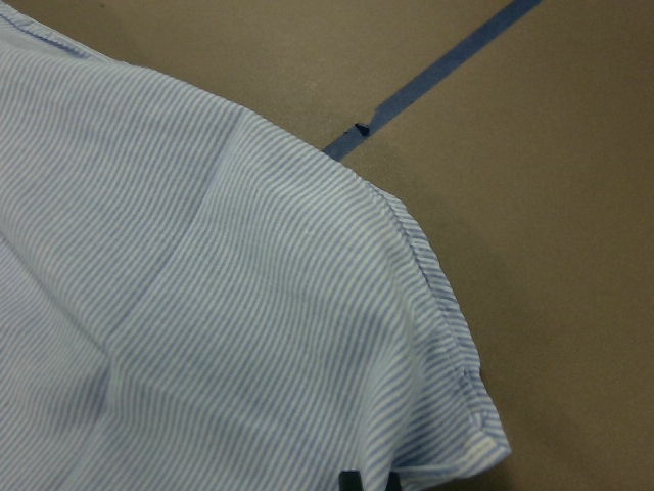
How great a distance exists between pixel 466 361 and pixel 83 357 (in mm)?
145

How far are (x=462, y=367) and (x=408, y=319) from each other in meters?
0.025

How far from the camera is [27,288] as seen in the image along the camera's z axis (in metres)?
0.205

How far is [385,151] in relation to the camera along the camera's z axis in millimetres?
210

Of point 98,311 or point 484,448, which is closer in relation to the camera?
point 484,448

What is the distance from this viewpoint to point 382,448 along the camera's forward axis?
14.8 cm

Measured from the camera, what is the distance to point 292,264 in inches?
6.88

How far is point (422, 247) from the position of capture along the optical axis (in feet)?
0.585

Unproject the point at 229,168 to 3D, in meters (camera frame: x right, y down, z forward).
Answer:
(-0.041, -0.031, 0.195)

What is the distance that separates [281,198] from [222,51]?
12.0 cm

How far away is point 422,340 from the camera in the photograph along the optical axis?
162 millimetres

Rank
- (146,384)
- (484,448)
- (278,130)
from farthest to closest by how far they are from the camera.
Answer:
1. (278,130)
2. (146,384)
3. (484,448)

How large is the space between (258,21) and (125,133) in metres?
0.103

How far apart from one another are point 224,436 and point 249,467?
14 mm

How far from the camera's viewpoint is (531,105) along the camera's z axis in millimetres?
204

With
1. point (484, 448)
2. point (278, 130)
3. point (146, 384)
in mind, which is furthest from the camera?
point (278, 130)

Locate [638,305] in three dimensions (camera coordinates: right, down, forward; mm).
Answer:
(110, 22, 168)

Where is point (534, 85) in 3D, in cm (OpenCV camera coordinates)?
(9.1, -7.0, 20.7)

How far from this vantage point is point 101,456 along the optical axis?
0.566 ft

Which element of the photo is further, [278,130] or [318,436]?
[278,130]

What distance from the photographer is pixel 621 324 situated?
0.166 metres

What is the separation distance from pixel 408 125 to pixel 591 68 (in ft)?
0.270
